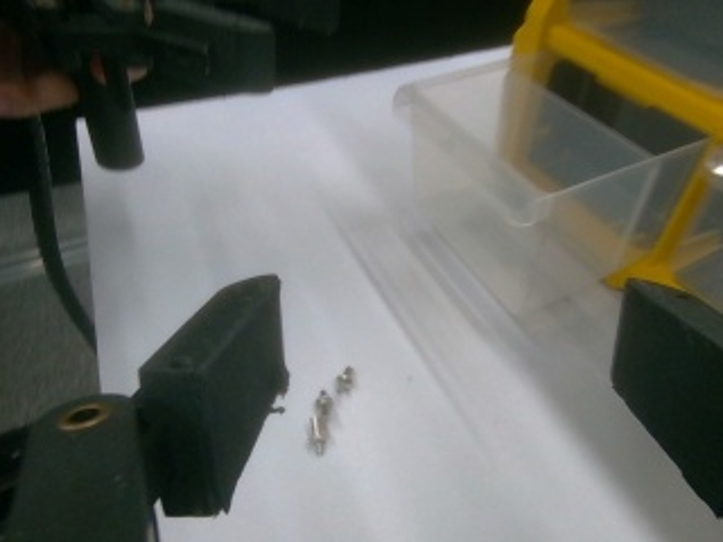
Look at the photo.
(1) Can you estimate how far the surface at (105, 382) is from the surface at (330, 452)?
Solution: approx 4.9 inches
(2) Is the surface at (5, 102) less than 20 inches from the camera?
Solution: Yes.
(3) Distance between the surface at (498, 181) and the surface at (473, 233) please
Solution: About 2.7 inches apart.
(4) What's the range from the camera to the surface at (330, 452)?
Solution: It's about 9.0 inches away.
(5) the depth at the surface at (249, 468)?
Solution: Roughly 8.9 inches.
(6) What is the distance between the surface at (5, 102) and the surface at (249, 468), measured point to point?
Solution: 7.4 inches or so.
